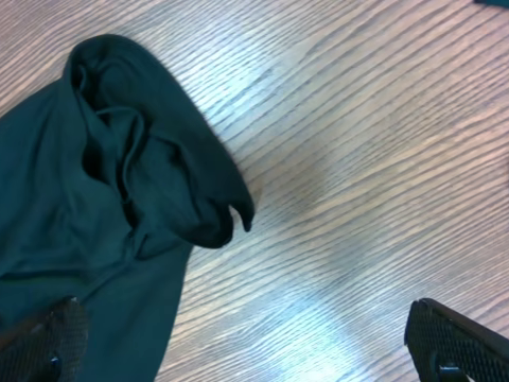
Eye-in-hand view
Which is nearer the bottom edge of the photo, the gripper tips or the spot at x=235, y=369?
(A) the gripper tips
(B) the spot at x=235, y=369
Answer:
B
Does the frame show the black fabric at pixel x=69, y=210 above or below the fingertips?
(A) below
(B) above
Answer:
B
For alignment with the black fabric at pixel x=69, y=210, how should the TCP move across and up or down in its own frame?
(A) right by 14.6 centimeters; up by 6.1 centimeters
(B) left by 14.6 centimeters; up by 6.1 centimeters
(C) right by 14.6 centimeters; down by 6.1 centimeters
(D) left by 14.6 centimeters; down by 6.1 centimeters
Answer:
D
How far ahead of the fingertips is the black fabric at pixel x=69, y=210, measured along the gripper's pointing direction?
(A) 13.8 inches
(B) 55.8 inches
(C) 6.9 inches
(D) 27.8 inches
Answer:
C
